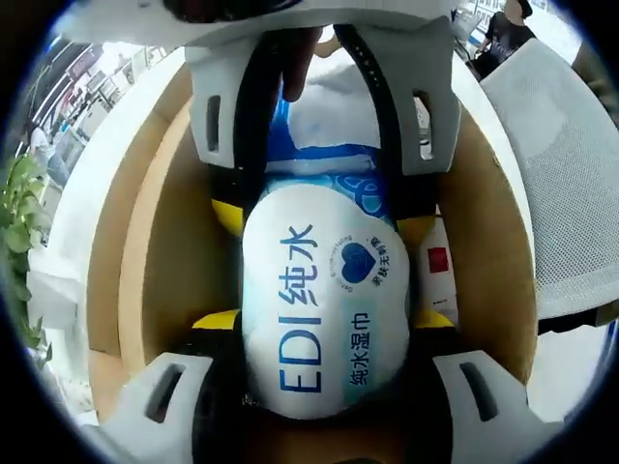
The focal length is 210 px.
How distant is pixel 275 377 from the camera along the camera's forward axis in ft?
0.224

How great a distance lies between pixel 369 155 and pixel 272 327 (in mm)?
95

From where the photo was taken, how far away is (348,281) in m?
0.082

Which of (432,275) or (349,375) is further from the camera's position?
(432,275)

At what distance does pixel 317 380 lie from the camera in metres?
0.067

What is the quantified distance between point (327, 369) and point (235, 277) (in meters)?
0.081

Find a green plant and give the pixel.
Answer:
(19, 212)

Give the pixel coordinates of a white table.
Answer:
[106, 155]

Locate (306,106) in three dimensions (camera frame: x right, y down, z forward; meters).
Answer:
(-0.008, -0.073, 0.111)

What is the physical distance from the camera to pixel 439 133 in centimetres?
6.2

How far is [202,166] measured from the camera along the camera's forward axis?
0.308 ft

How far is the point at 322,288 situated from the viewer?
0.081 metres

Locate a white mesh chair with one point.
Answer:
[561,174]

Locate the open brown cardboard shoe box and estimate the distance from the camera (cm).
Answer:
[174,261], 7.1 cm

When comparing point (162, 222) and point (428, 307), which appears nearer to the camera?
point (162, 222)

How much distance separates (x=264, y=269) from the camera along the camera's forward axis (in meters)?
0.086

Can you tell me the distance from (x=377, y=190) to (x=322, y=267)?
50 millimetres

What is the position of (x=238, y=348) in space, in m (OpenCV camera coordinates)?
(-0.034, 0.052, 0.071)

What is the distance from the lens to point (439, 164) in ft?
0.233

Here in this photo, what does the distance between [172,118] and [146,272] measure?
9.66 inches

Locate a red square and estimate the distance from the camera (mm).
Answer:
[437, 261], 108 mm
